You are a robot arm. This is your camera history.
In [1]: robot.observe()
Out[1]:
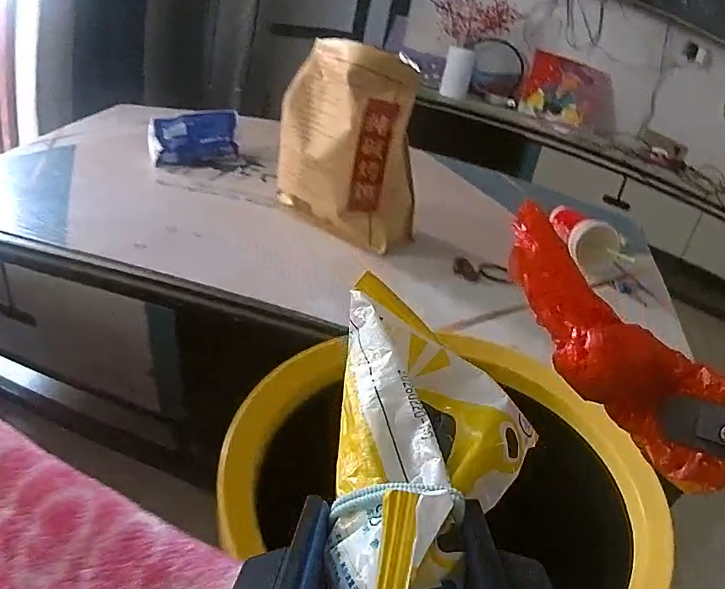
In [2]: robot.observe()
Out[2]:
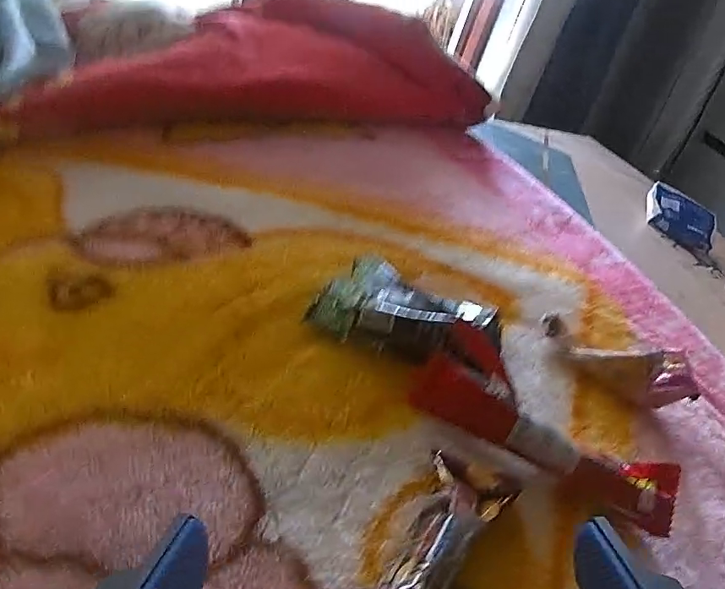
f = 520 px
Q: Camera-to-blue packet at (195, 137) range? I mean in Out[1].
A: 864 millimetres
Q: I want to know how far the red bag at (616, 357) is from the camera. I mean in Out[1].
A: 183 millimetres
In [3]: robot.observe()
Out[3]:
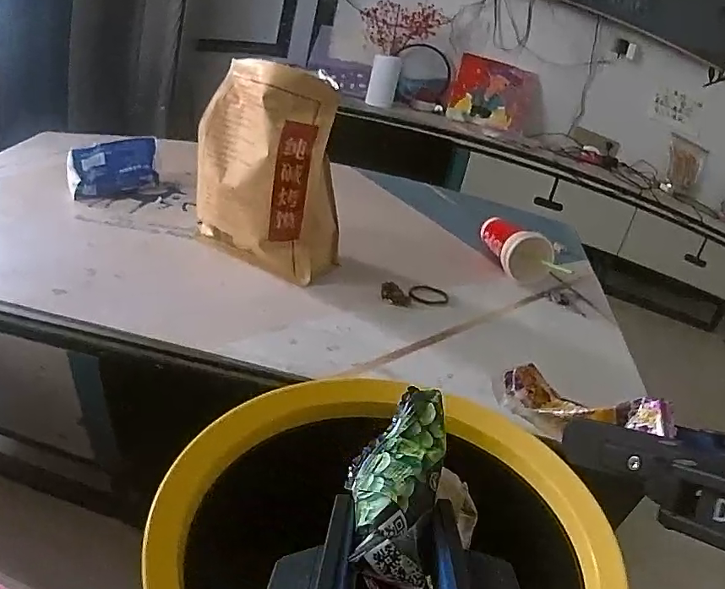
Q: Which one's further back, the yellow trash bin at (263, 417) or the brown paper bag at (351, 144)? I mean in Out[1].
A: the brown paper bag
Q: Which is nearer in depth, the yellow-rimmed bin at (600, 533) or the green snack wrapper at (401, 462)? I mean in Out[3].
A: the green snack wrapper
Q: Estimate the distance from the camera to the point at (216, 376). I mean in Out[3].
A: 489 millimetres
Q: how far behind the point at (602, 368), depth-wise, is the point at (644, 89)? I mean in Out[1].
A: 1576 millimetres
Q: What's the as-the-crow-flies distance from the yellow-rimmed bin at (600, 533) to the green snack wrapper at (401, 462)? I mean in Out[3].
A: 231 millimetres
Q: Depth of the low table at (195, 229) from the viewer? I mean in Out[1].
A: 659 millimetres
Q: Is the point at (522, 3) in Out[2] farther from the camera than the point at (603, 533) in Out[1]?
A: yes
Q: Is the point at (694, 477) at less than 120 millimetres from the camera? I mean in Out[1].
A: no
